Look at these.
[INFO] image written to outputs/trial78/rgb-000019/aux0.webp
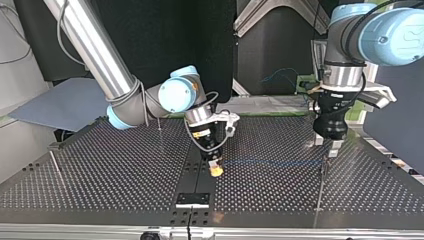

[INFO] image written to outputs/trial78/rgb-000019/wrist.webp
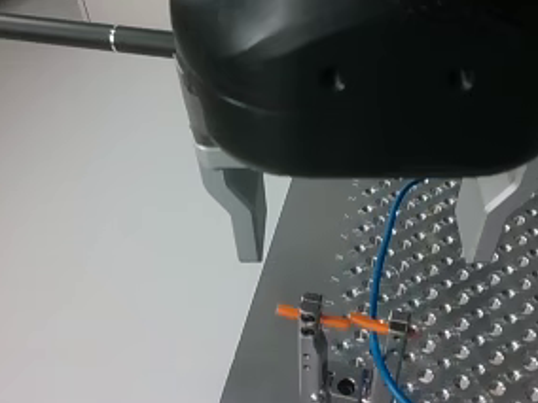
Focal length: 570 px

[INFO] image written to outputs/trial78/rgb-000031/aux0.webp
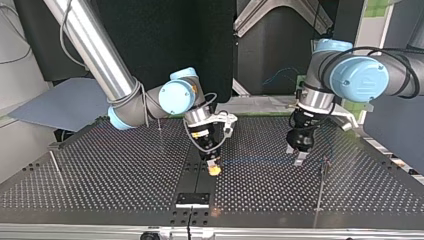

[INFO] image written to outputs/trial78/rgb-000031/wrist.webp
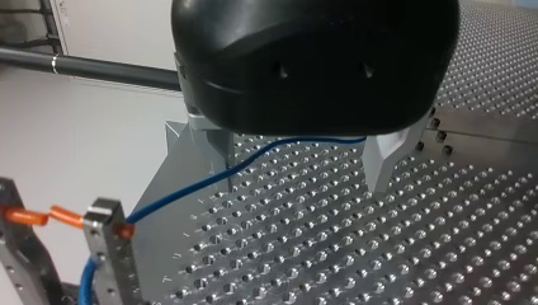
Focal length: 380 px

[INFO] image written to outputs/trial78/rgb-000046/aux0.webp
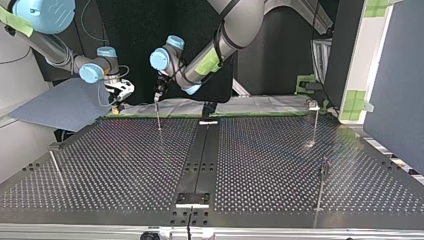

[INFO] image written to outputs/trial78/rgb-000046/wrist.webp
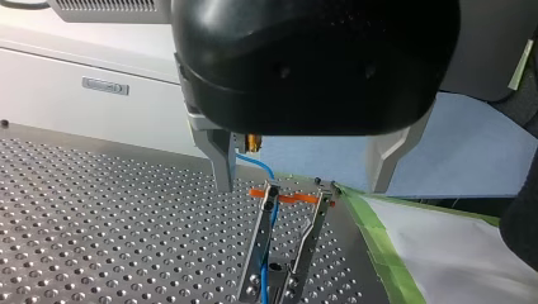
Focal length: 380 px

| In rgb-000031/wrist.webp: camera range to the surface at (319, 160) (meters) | 0.4 |
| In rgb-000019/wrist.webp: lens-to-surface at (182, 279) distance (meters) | 1.3 |
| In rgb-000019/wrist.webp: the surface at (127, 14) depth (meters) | 1.9 |
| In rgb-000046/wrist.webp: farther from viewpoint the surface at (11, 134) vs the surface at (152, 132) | surface at (152, 132) |
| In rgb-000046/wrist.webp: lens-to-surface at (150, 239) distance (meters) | 0.4 |
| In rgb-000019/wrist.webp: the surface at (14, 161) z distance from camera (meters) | 1.6 |
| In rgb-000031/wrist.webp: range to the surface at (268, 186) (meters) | 0.3 |
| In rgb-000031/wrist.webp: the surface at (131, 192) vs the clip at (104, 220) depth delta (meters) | 1.3 |
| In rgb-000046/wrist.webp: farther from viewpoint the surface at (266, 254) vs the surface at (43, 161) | surface at (43, 161) |
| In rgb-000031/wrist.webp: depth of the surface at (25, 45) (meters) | 2.0 |
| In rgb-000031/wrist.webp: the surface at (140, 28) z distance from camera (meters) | 1.7 |
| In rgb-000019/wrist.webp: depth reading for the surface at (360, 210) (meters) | 0.4 |
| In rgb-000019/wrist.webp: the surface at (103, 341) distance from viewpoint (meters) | 1.2 |
